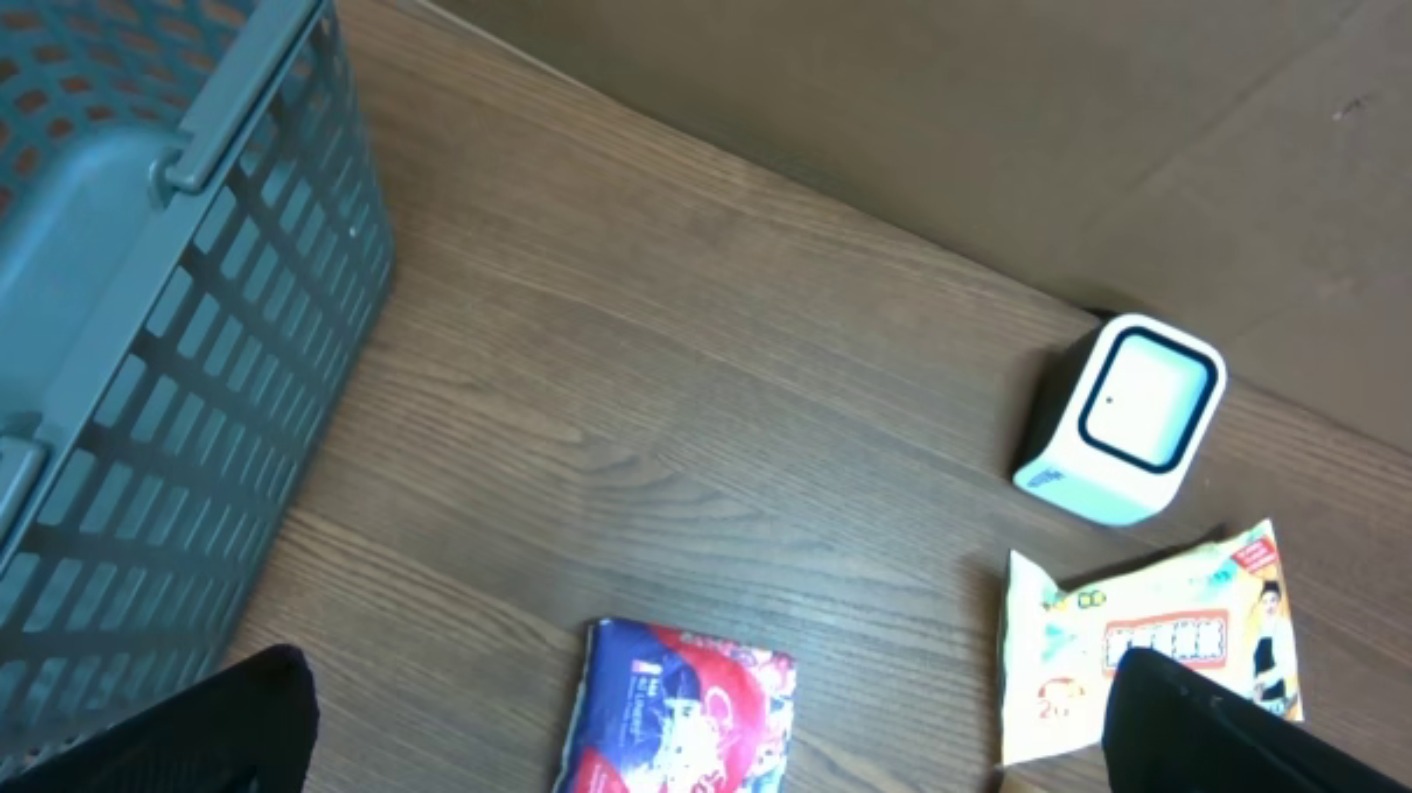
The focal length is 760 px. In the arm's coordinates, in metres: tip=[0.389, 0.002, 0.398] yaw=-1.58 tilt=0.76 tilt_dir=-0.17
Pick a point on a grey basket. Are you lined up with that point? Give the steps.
Grey basket: at (173, 248)
Spot straight below the gripper: (598, 659)
Offset right in the image: about -0.153 m
Offset up in the image: about 0.132 m
Image right, in the arm's axes = (cos(yaw), sin(yaw)) = (cos(-1.58), sin(-1.58)) = (-0.009, -1.000)
Image up, in the arm's axes = (-sin(yaw), cos(yaw)) = (1.000, -0.009)
Move = offset right * image right + offset up * image up = -0.153 * (-0.009, -1.000) + 0.132 * (1.000, -0.009) = (0.133, 0.152) m
Goal = tip + move = (0.389, 0.002) + (0.133, 0.152) = (0.522, 0.154) m
Length of the move = sqrt(0.133^2 + 0.152^2) = 0.202 m
Lined up (within 0.02 m)? 0.202 >= 0.02, so no
